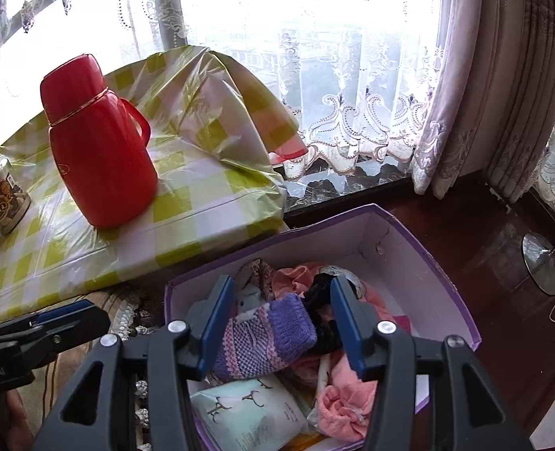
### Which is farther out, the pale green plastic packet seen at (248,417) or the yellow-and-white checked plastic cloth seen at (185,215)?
Probably the yellow-and-white checked plastic cloth.

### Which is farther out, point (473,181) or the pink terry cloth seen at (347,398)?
Probably point (473,181).

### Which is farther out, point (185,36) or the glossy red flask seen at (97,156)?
Probably point (185,36).

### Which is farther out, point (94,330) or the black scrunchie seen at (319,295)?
Probably the black scrunchie seen at (319,295).

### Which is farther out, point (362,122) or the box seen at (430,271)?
Probably point (362,122).

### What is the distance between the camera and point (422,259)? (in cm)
Roughly 27.2 centimetres from the viewpoint.

